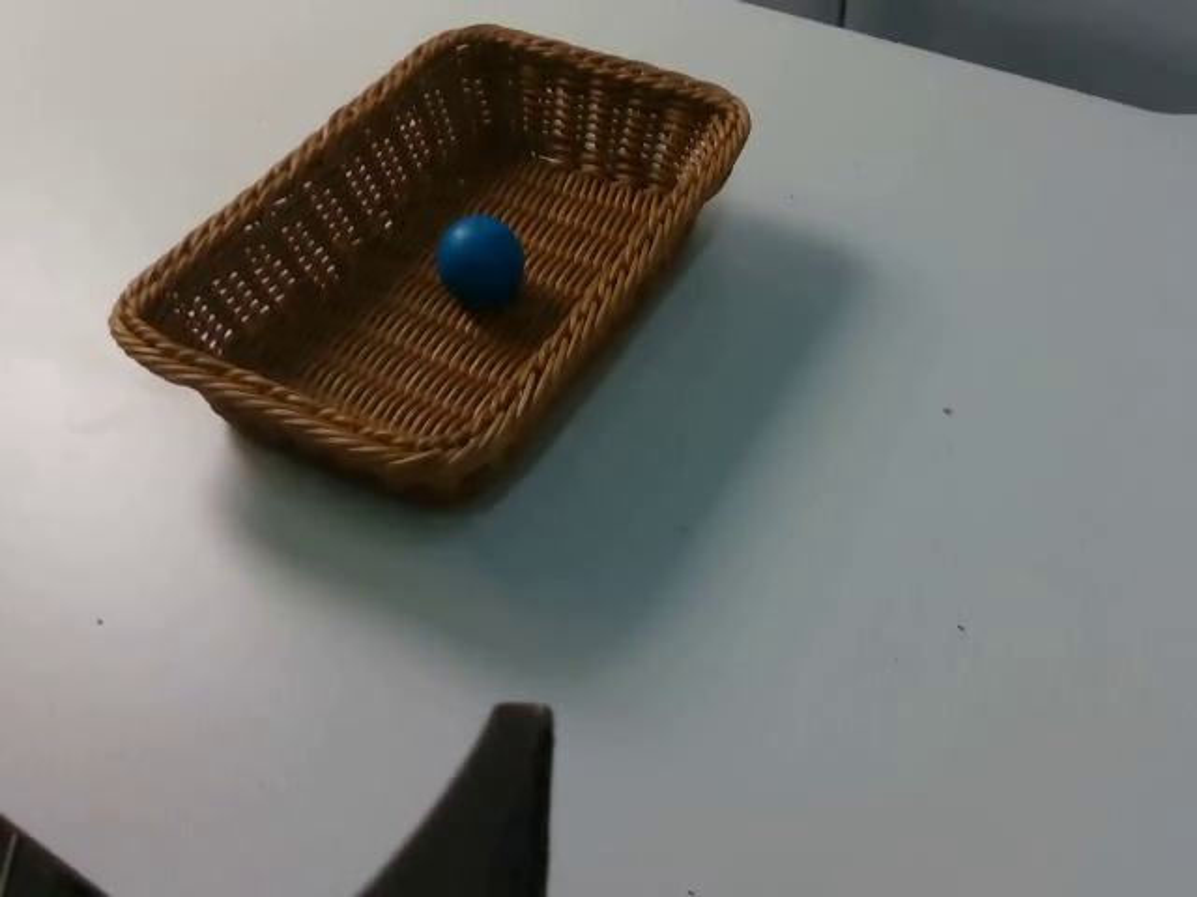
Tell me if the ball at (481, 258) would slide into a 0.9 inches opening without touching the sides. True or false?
false
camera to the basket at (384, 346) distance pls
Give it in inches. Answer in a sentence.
The range from the camera to the basket at (384, 346) is 22.1 inches.
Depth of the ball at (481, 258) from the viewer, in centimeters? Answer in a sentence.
The camera sees the ball at (481, 258) at a depth of 54.9 centimeters.
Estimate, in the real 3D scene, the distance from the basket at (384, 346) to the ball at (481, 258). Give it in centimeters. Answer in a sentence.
The Euclidean distance from the basket at (384, 346) to the ball at (481, 258) measures 6.5 centimeters.
